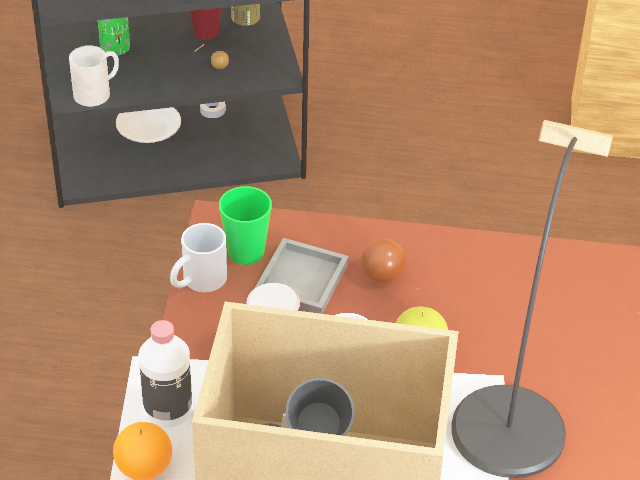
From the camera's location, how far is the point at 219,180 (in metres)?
3.513

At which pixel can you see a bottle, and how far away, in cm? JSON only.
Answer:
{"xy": [165, 377], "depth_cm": 204.6}

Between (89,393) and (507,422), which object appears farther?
(89,393)

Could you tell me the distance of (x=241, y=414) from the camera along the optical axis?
2.126 meters

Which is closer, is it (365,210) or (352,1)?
(365,210)

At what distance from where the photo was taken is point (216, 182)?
3.510 meters

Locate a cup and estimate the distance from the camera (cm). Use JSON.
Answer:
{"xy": [320, 407], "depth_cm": 199.1}

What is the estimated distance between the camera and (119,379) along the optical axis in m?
3.111

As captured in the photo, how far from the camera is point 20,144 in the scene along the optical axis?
361.2 centimetres

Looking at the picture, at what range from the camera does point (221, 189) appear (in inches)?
138.46

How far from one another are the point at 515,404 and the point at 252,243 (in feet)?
1.574

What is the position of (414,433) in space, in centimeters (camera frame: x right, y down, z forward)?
(12.8, 26.1, 209.7)

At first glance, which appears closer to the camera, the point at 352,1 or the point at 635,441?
the point at 635,441

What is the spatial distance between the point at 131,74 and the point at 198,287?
119.1 centimetres

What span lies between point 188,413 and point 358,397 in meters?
0.241

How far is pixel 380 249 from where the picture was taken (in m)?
2.285

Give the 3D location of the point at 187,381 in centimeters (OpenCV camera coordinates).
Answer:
(-17.7, 19.0, 208.1)

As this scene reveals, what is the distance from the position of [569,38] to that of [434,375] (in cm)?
211.3

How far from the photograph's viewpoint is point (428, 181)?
3551 millimetres
